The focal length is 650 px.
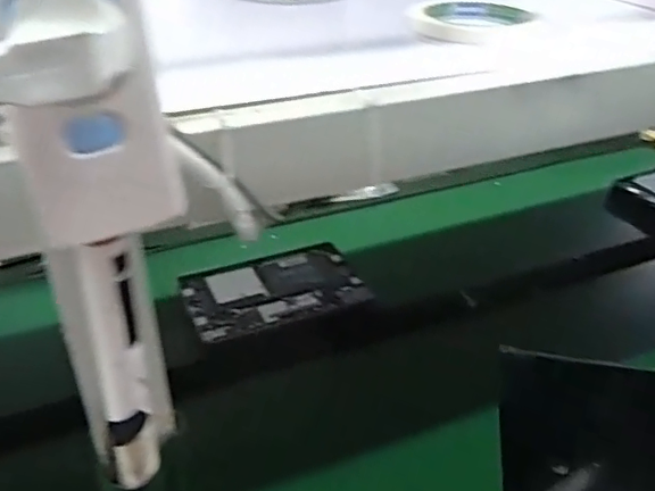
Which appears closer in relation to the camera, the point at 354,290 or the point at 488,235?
the point at 354,290

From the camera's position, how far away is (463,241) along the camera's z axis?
106.8cm

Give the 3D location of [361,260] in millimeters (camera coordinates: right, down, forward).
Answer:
(52, 24, 1010)

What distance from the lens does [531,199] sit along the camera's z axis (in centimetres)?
129.7

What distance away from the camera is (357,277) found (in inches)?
38.55

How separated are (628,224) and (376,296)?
53.3cm

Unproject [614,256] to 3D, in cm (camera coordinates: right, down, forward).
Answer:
(49.4, 1.9, 112.4)

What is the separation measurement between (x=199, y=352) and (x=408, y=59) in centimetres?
54.6

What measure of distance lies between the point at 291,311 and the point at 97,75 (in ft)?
2.409

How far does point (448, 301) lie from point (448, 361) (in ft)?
0.436

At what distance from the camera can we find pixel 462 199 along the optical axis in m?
1.280

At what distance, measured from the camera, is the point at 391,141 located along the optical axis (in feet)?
1.224

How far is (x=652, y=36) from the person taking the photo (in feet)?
1.504

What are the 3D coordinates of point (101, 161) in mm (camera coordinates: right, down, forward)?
(-80, -30, 229)

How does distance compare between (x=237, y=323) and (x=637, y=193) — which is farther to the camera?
(x=637, y=193)

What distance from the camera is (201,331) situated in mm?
869

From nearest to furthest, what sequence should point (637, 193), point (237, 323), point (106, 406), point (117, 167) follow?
point (117, 167), point (106, 406), point (237, 323), point (637, 193)

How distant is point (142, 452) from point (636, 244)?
1.038 metres

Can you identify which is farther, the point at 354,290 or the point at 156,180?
the point at 354,290

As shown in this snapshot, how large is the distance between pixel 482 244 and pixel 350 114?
29.21 inches

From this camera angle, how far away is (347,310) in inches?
36.08

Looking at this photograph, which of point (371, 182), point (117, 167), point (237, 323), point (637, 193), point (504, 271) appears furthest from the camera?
point (637, 193)

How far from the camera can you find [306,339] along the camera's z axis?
865 millimetres
